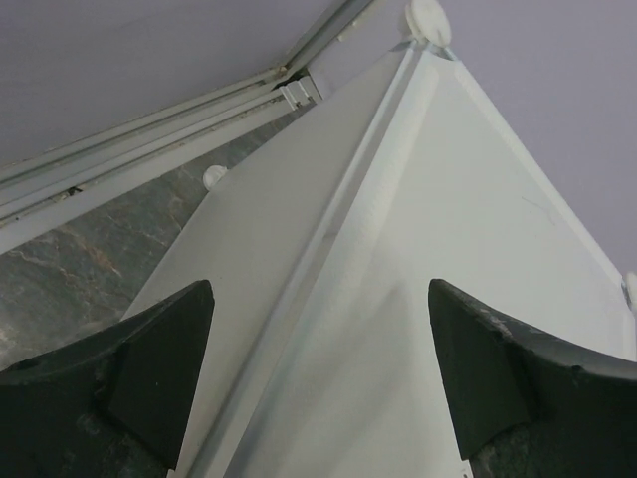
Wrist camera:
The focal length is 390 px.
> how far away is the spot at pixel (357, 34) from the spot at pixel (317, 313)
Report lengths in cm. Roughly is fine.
Looks like 51 cm.
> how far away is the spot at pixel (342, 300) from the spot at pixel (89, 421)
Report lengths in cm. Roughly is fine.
Looks like 8 cm.
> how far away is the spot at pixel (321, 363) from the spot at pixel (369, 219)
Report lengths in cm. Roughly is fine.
Looks like 6 cm.
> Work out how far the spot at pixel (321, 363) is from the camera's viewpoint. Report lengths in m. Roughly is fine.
It's 0.13 m away.
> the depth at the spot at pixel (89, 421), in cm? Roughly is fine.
Its depth is about 7 cm.
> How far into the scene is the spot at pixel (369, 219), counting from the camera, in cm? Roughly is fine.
Depth: 15 cm.
